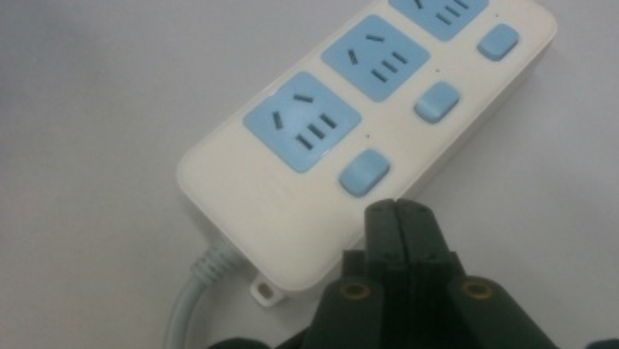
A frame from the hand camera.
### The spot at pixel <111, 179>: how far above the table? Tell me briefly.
It's 0.0 centimeters up.

